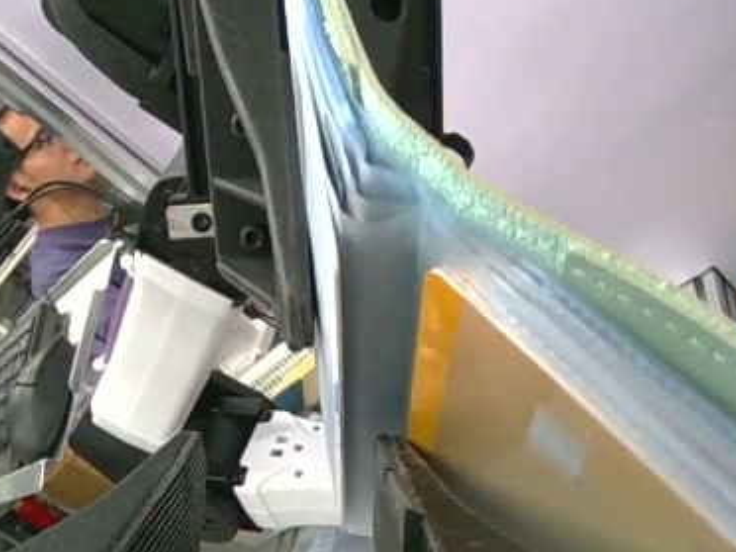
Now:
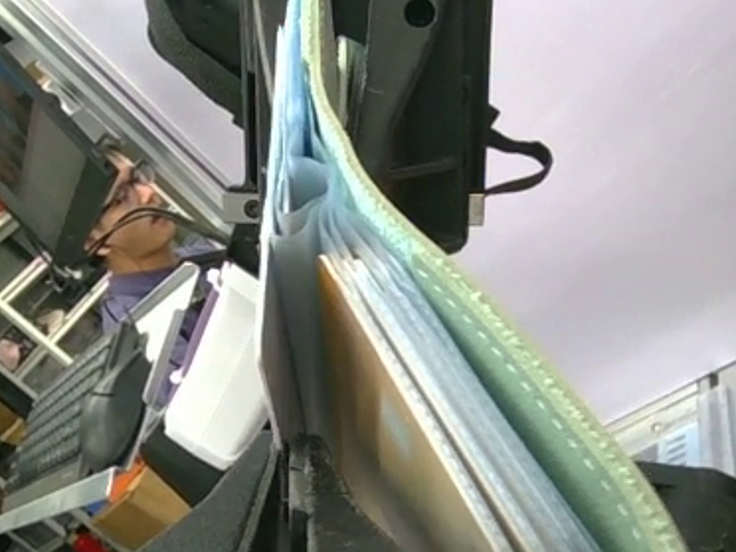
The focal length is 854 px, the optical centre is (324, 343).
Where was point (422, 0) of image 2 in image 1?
moved
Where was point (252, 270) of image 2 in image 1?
[165, 260]
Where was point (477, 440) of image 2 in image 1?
moved
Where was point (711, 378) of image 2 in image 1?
hidden
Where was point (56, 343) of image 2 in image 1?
out of view
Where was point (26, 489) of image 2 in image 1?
out of view
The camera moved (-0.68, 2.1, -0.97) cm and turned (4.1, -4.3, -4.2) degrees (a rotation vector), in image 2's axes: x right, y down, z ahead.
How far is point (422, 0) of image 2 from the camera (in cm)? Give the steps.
Match in image 1: it moved, so can't triangulate
Depth by eye ≈ 21.2 cm
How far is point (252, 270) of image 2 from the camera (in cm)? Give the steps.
Match in image 1: (165, 260)
Lens distortion: small
Without the rotation = (165, 260) rotated by (-4.1, 4.3, 4.2) degrees = (235, 313)
Parallax in y = 313 - 270 = 43 px
Pixels from centre = 313 - 343 = -30 px
Depth = (focal length * move down - pixels from centre * move ahead) / parallax = (854 * 2.1 - (-30) * (-0.97)) / 43 = (1793.4 - 29.1) / 43 = 1764.3 / 43 = 41.0 cm
